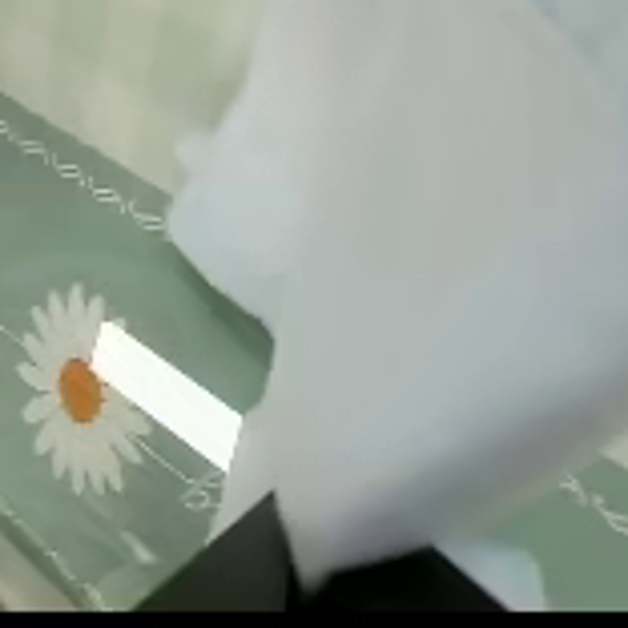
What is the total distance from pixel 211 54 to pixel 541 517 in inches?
10.20

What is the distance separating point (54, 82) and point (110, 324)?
14.1cm

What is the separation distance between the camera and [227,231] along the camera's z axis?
0.441 meters

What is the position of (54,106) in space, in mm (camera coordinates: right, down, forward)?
(-147, -118, 524)

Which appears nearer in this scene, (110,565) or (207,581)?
(207,581)

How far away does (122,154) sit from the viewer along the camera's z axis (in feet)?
1.615

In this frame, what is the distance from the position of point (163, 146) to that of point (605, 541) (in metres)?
0.282

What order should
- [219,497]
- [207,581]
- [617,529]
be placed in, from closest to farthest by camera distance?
[207,581], [617,529], [219,497]

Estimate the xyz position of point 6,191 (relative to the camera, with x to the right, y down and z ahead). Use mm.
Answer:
(-188, -75, 563)

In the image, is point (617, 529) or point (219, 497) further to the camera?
point (219, 497)

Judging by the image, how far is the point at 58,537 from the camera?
570mm

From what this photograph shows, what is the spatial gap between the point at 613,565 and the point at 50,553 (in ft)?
1.153

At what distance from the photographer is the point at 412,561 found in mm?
149

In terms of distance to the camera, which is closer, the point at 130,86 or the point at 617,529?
the point at 617,529

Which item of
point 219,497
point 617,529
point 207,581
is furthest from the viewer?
point 219,497

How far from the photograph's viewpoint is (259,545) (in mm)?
155

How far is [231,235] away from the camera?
43.9 centimetres

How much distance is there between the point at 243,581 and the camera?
140 mm

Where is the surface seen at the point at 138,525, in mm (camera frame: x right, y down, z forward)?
(-101, 122, 528)

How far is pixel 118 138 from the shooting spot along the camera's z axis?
49.3 centimetres

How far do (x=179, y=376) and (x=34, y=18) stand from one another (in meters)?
0.222

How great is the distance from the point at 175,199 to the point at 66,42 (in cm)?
12.0

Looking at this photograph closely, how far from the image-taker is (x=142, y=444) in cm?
51.5
